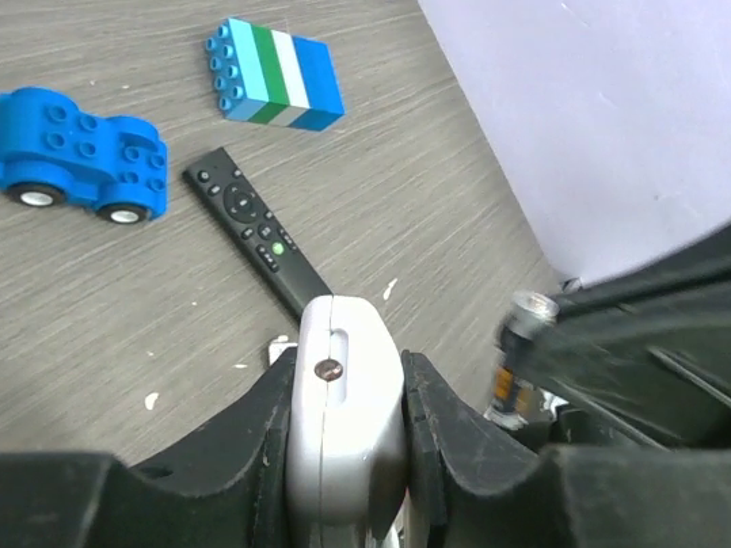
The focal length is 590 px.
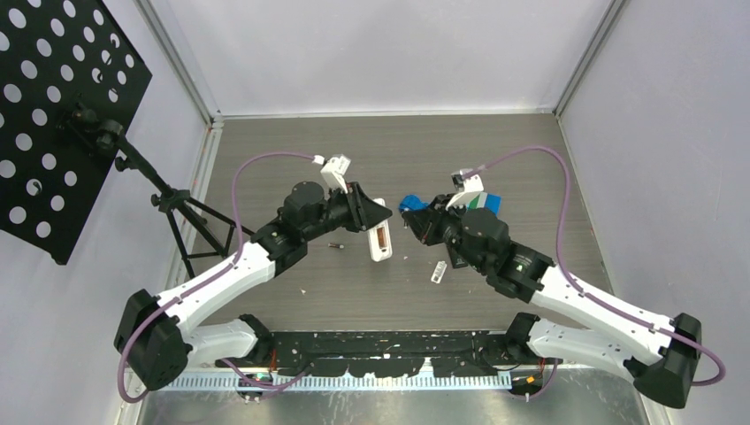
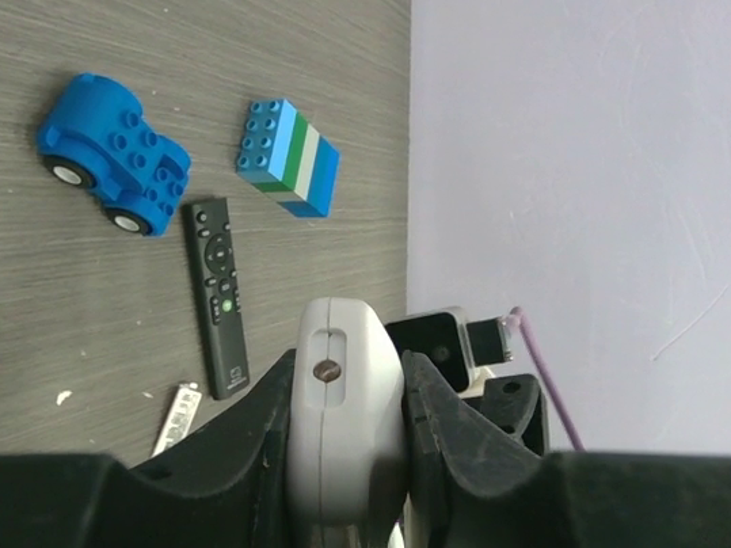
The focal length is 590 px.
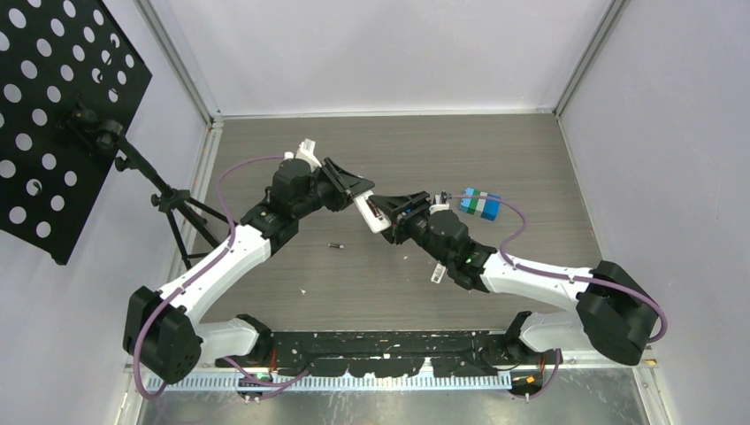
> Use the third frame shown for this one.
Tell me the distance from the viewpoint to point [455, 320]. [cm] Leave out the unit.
29.1
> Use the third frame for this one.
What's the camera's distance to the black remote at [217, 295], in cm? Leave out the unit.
43.7
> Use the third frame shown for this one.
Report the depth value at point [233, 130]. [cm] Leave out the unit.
46.4
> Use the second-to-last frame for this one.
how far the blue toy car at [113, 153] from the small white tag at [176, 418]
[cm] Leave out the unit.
19.2
